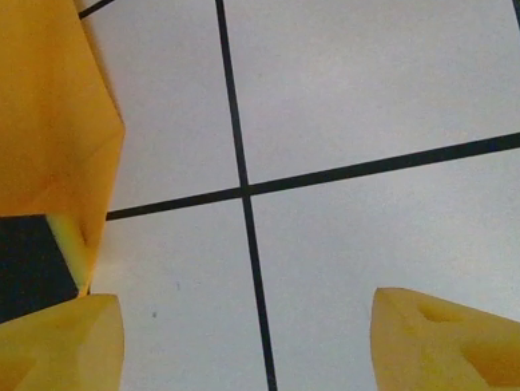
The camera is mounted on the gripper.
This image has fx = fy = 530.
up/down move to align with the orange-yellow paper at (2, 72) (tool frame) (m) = down by 0.025
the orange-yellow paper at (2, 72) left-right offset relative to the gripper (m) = left by 0.121
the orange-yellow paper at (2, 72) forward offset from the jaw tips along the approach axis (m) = 0.186
